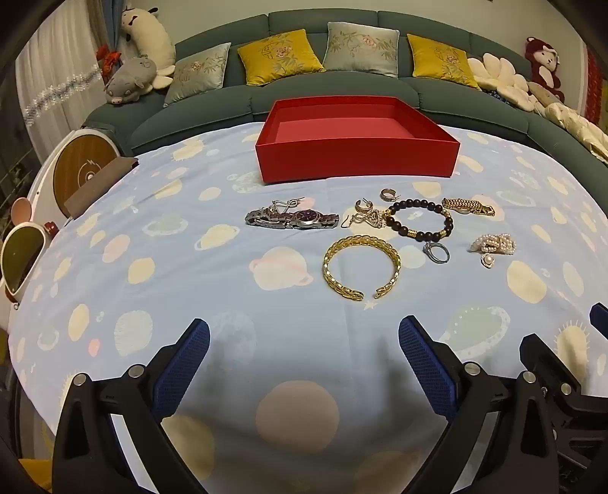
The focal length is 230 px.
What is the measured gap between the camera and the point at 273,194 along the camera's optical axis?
0.250 metres

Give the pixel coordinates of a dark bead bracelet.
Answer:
(420, 224)

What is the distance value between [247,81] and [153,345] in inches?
51.46

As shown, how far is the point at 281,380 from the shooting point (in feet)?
0.411

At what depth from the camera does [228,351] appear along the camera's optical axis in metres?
0.140

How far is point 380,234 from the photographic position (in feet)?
0.640

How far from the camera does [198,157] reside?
1.166 feet

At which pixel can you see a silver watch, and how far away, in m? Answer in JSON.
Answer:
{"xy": [292, 218], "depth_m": 0.214}

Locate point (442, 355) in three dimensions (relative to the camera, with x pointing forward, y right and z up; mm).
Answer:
(74, 53, -38)

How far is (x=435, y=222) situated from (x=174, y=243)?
259mm

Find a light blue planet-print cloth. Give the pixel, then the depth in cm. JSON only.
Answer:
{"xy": [189, 266], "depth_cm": 19.3}

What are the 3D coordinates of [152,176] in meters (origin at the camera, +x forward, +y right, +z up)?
(0.341, -0.273, 0.141)

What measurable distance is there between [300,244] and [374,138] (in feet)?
0.453

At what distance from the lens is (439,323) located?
0.447 ft

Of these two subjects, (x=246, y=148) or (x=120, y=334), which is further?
(x=246, y=148)

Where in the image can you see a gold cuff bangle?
(361, 266)

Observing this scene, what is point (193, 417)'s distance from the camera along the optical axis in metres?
0.109

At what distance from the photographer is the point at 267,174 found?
0.826 feet

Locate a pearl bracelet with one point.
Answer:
(494, 244)

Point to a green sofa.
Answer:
(342, 91)

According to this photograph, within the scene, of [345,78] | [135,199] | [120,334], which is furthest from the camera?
[345,78]

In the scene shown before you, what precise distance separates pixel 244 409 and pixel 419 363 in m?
0.100

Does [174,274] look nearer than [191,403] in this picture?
No
